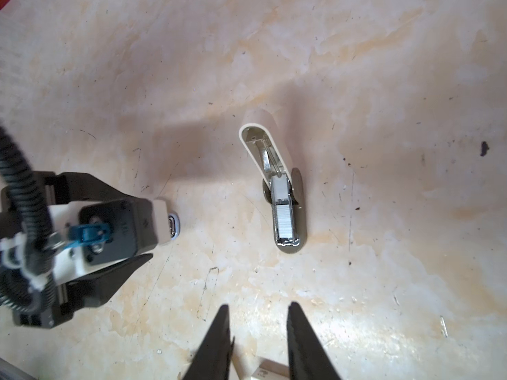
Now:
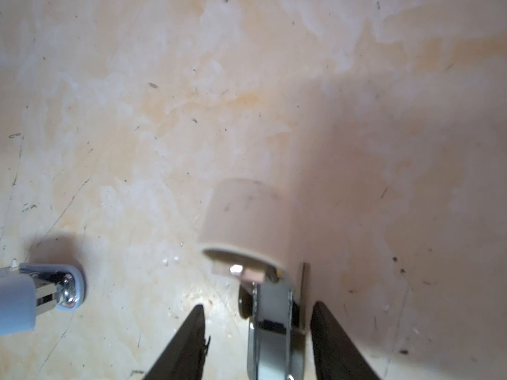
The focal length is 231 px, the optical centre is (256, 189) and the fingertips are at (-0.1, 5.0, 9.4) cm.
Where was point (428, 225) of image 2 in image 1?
[357, 136]
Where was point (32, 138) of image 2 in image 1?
[145, 148]
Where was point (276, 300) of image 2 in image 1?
[282, 186]
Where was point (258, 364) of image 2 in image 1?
[278, 226]
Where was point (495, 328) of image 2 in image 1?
[400, 181]
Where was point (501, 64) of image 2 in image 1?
[377, 50]
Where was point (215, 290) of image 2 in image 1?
[253, 204]
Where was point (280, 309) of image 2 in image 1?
[284, 191]
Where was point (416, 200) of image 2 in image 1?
[349, 125]
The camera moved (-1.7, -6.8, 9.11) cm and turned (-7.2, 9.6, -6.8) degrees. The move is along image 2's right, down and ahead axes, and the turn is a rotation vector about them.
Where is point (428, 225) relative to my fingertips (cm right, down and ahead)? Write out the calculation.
In image 1: (357, 136)
Lens distortion: small
Without the rotation = (357, 136) rotated by (7.2, -9.6, 6.8) degrees = (323, 119)
Parallax in y = 119 - 225 = -106 px
Pixels from centre = 119 - 189 = -70 px
Depth = (focal length * move down - pixels from centre * move ahead) / parallax = (231 * (-6.8) - (-70) * 9.11) / (-106) = (-1570.8 - (-637.7)) / (-106) = -933.1 / (-106) = 8.8 cm
Right of the camera = (x - centre x) * depth / focal length = (428 - 256) * 8.8 / 231 = 6.6 cm
Down from the camera = (y - centre y) * depth / focal length = (225 - 189) * 8.8 / 231 = 1.4 cm
Offset = (right, down, depth) - fingertips = (6.6, 1.4, 8.8) - (-0.1, 5.0, 9.4) = (6.7, -3.6, -0.6) cm
Between the fingers? no
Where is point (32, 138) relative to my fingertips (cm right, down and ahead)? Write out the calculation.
In image 1: (145, 148)
Lens distortion: small
Without the rotation = (145, 148) rotated by (7.2, -9.6, 6.8) degrees = (96, 94)
Parallax in x = 96 - 32 = 64 px
Pixels from centre = 96 - 256 = -160 px
Depth = (focal length * move right - pixels from centre * move ahead) / parallax = (231 * (-1.7) - (-160) * 9.11) / 64 = (-392.7 - (-1457.6)) / 64 = 1064.9 / 64 = 16.6 cm
Right of the camera ~ -16.2 cm
Down from the camera ~ -3.5 cm
Offset = (right, down, depth) - fingertips = (-16.2, -3.5, 16.6) - (-0.1, 5.0, 9.4) = (-16.1, -8.5, 7.2) cm
Between the fingers? no
